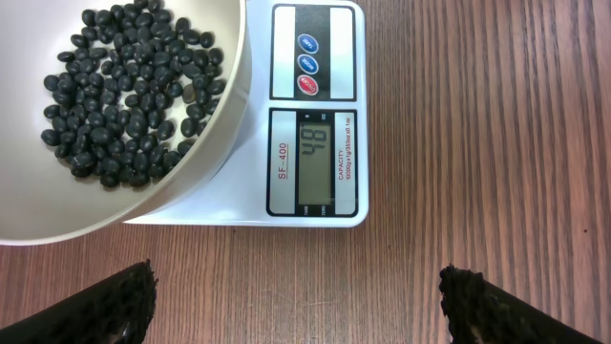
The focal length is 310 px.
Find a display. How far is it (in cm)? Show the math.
Pixel: (315, 130)
Edge pixels: (315, 122), (315, 204)
Apparent span = 204 - 122 = 82 px
Physical span ≈ 5.1 cm
Depth = focal length × physical span / apparent span = 310 × 5.1 / 82 = 19.3 cm
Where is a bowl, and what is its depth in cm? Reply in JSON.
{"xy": [55, 205], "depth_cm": 15.9}
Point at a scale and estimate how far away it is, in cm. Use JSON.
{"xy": [289, 182], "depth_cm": 19.1}
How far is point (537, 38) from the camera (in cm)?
21.3
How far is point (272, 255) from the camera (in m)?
0.205
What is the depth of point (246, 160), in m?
0.193
